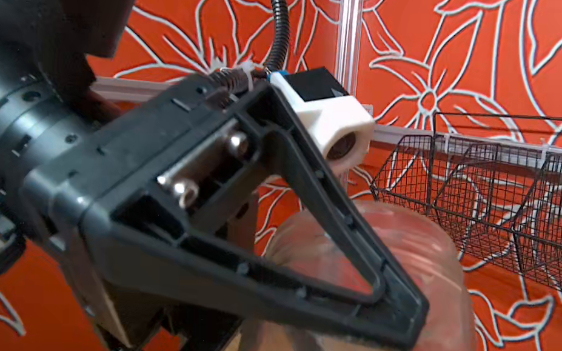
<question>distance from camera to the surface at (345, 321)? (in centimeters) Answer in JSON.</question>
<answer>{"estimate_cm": 11}</answer>
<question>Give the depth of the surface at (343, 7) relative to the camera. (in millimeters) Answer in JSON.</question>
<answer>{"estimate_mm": 863}</answer>
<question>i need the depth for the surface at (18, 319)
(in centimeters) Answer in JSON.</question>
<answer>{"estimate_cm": 68}</answer>
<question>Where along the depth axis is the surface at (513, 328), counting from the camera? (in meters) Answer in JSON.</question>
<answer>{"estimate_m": 0.57}</answer>
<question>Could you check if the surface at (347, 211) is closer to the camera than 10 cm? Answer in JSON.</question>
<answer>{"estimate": false}</answer>
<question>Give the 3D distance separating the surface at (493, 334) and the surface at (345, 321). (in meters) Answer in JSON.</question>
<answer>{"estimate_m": 0.62}</answer>
